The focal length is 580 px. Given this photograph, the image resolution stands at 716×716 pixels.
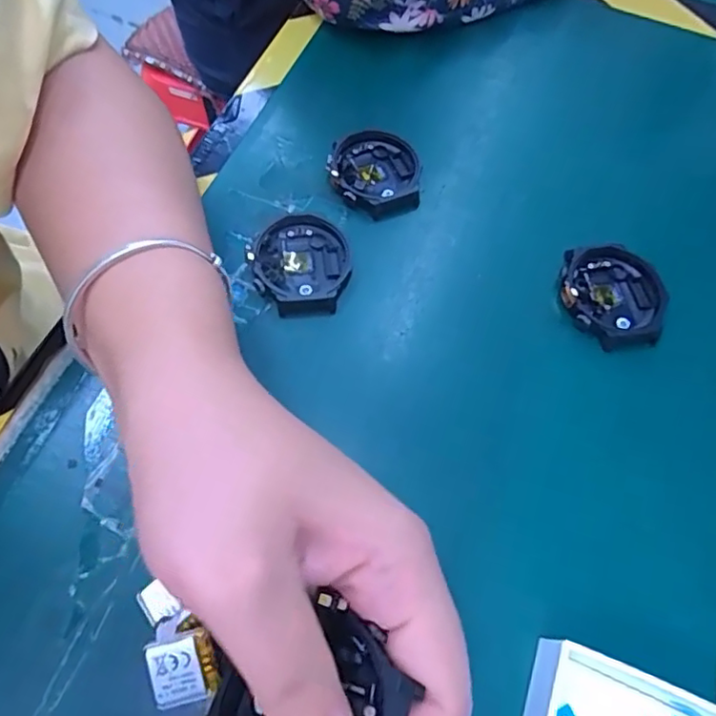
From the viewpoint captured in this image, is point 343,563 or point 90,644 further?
point 90,644

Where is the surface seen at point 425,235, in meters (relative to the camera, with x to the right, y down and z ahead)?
(0.035, -0.066, 0.302)

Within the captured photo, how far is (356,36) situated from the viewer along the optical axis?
350 millimetres

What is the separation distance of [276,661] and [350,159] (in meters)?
0.251

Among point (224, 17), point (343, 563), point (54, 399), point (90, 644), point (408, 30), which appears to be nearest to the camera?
point (343, 563)

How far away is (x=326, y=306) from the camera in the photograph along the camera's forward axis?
278 millimetres

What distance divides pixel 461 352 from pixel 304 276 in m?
0.085

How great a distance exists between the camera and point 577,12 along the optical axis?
1.270 feet

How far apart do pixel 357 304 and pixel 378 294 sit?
1.2 centimetres

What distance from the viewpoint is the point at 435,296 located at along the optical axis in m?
0.291

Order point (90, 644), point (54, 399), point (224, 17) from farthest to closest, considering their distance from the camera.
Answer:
point (224, 17) → point (54, 399) → point (90, 644)

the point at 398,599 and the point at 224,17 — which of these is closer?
the point at 398,599

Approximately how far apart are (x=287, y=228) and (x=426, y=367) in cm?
9.9

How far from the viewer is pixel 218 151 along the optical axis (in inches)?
12.50

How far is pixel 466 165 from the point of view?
322 mm

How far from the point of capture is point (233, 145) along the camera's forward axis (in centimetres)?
31.8

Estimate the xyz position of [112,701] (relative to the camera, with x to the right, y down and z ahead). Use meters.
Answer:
(-0.086, 0.117, 0.217)

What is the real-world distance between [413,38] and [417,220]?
5.61 inches

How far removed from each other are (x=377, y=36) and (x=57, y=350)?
0.881 feet

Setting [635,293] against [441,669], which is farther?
[635,293]

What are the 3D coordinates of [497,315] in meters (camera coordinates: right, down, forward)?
(0.069, -0.024, 0.293)

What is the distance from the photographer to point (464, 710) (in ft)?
0.518

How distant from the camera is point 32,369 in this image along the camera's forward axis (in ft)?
0.833
